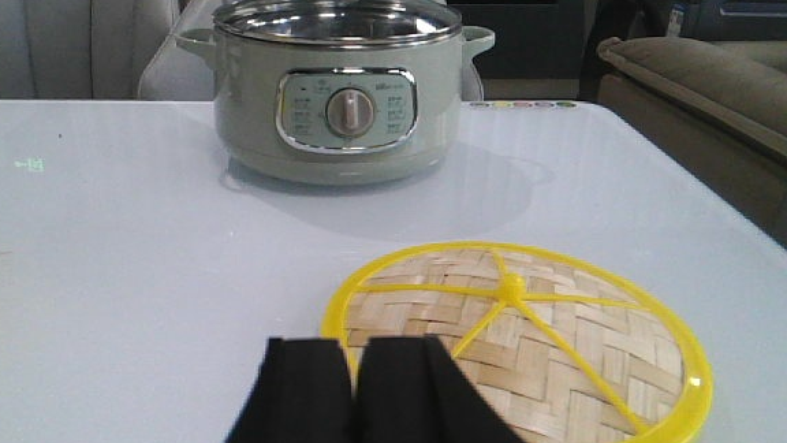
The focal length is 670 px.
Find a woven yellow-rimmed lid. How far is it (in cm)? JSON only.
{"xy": [529, 358], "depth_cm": 35.6}
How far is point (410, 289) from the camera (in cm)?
41.9
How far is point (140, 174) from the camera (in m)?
0.660
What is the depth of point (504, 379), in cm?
34.5
